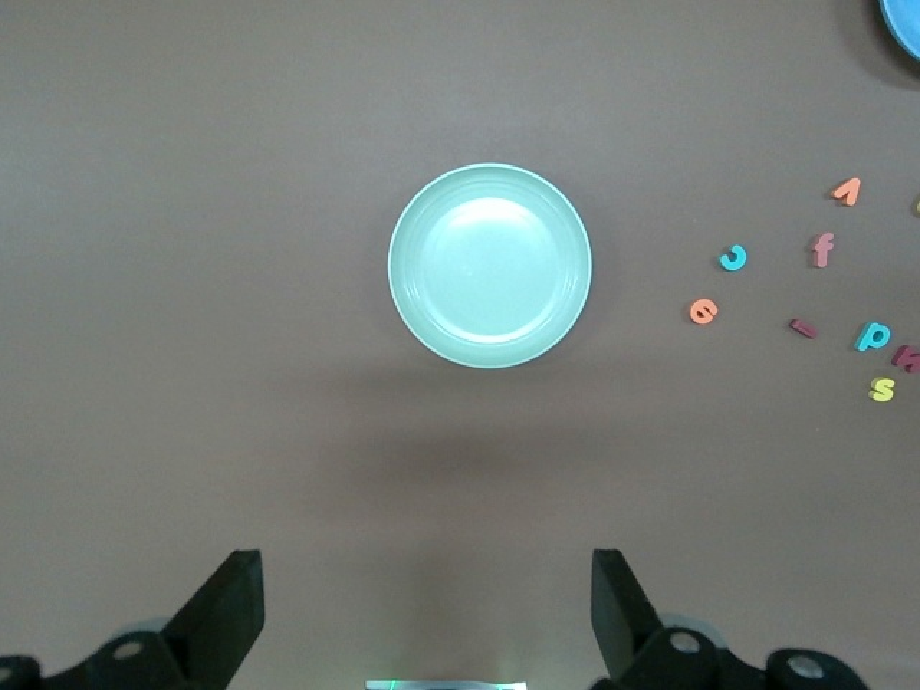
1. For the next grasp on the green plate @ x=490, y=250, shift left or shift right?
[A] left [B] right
B
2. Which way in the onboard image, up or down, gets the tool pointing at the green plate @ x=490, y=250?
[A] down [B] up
B
